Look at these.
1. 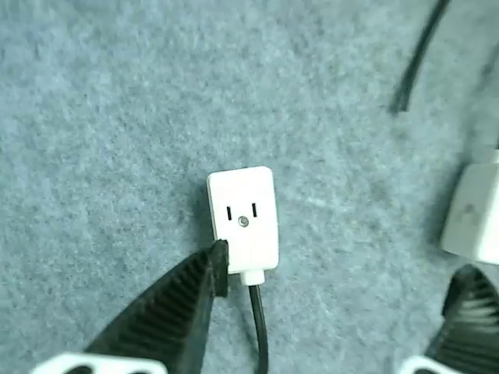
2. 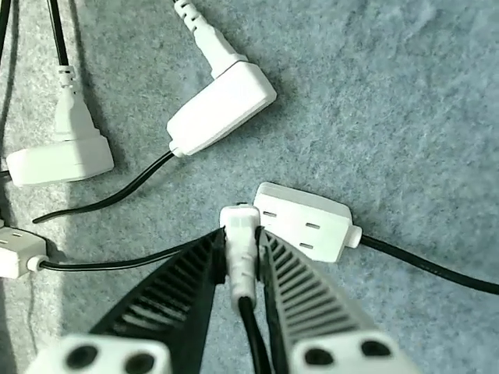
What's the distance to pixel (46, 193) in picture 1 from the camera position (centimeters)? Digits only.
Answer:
17.3
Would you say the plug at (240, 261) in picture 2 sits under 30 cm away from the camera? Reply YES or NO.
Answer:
YES.
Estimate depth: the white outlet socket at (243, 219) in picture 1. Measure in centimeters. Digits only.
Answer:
15.6
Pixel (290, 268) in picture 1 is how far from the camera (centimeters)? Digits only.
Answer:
18.7
